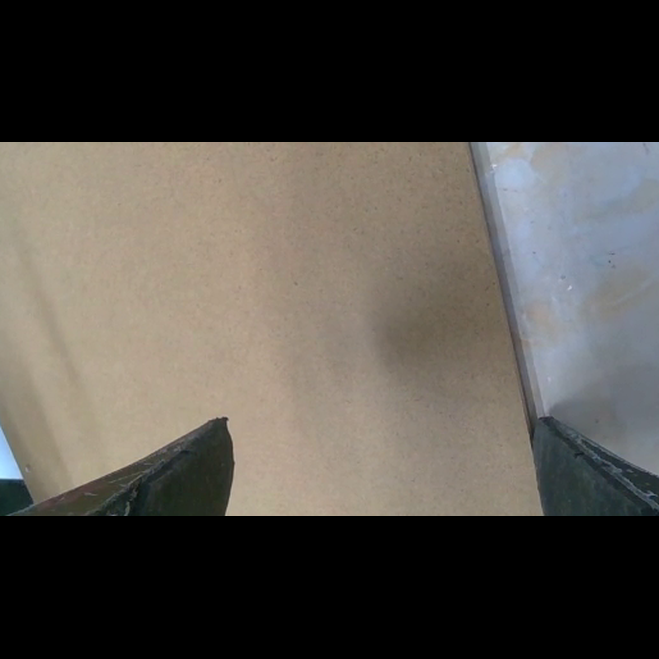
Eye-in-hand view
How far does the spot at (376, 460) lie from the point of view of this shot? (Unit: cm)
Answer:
18.8cm
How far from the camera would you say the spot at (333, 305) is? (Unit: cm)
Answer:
18.0cm
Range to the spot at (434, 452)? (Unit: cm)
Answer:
17.1cm
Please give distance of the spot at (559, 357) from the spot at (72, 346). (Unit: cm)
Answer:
25.1cm
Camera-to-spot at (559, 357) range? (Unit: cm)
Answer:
13.5cm
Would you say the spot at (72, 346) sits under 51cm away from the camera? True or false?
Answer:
true
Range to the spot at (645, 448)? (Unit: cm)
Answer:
12.7cm
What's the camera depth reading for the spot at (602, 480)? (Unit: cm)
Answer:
9.5cm
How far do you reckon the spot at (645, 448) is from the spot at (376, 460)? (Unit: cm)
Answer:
8.8cm
